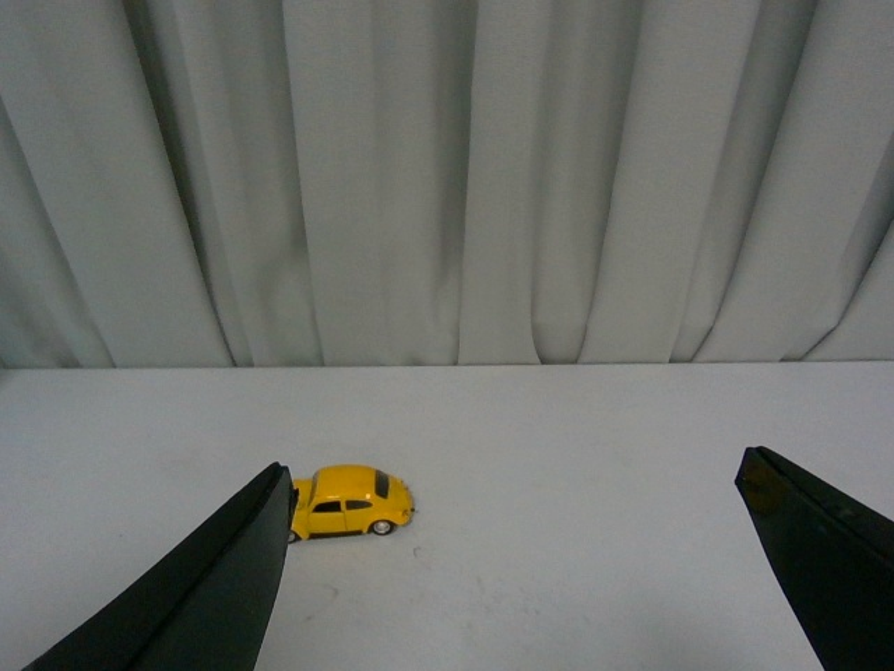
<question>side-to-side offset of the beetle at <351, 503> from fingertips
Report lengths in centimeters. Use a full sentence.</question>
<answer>Taken left-right from the claw, the beetle at <351, 503> is located 7.8 centimeters left.</answer>
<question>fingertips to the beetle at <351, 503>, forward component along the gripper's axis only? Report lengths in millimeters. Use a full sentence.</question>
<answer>The axial distance from the jaws to the beetle at <351, 503> is 211 millimeters.</answer>
